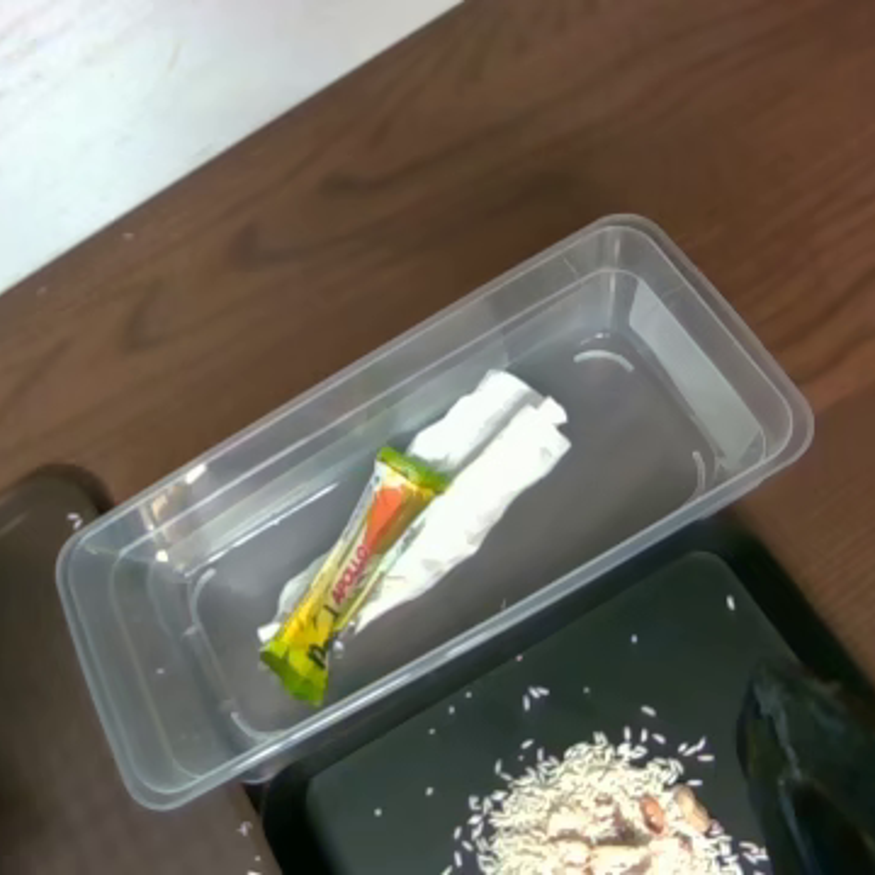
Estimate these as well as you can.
Hey, is the orange-and-green wrapper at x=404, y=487 within 30 in of your fingertips right now? True or false? Answer: True
